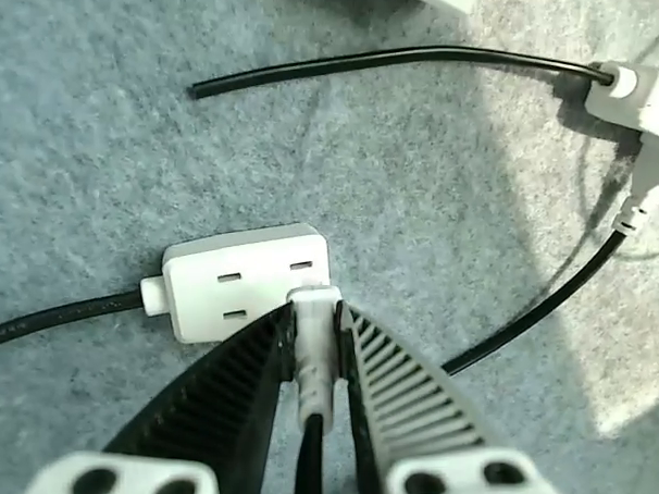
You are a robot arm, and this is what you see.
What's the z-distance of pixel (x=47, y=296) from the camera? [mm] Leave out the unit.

150

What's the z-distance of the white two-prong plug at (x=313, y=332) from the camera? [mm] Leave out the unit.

132

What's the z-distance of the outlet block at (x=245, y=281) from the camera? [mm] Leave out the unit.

148

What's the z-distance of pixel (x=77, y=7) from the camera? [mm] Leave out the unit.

125

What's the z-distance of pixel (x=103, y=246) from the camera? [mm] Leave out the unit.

150

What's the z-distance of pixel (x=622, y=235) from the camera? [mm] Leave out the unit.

199

